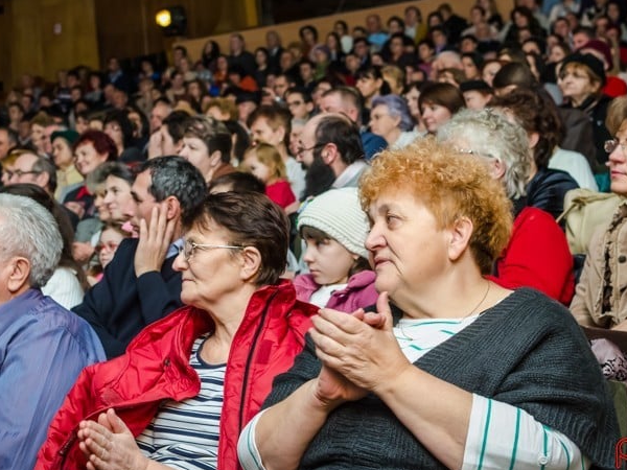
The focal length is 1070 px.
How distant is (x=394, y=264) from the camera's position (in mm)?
1888

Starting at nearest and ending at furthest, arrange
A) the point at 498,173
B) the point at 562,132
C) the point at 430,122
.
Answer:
the point at 498,173 < the point at 562,132 < the point at 430,122

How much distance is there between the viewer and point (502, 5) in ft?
37.2

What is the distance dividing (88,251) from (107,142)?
1.35 metres

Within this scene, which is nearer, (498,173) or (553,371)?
(553,371)

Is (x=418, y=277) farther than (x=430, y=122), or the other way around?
(x=430, y=122)

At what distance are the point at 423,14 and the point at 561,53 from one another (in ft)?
16.1

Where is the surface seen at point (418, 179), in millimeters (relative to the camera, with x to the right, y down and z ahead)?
(187, -99, 1910)

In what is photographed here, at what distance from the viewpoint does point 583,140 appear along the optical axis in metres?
4.63

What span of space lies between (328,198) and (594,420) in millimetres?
1303

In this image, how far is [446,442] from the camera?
1674mm

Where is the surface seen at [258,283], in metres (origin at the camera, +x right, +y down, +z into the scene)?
(-0.12, 0.11, 2.43)

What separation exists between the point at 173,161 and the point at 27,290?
2.72 feet

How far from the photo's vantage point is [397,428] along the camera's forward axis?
5.75 ft

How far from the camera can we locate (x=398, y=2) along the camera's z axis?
40.0 ft

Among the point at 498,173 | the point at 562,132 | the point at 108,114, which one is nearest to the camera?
the point at 498,173

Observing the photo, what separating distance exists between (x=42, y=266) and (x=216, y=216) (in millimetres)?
589

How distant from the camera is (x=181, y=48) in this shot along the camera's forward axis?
471 inches

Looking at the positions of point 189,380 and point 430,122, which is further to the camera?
point 430,122

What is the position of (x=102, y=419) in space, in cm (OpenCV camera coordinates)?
(-43, 38, 221)

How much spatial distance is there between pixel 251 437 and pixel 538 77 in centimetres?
468

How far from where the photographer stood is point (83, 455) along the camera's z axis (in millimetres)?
2346

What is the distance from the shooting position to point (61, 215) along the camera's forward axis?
3495 millimetres
